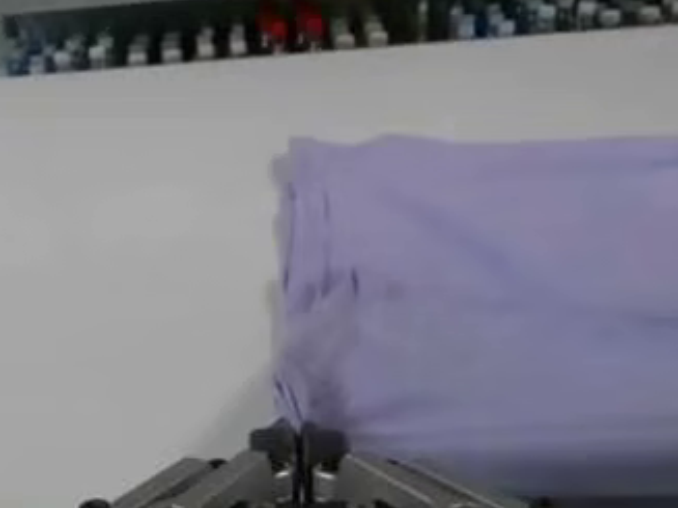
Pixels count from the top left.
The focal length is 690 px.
Query: I want to know how far the point at (616, 264) is from the camera.
Result: About 15.1 in
Query: What's the straight distance from the point at (676, 133) over to the point at (125, 312)?
Result: About 15.7 in
Query: For this image, is the camera closer to the point at (676, 133) or not, when compared with the point at (108, 88)?
Result: Yes
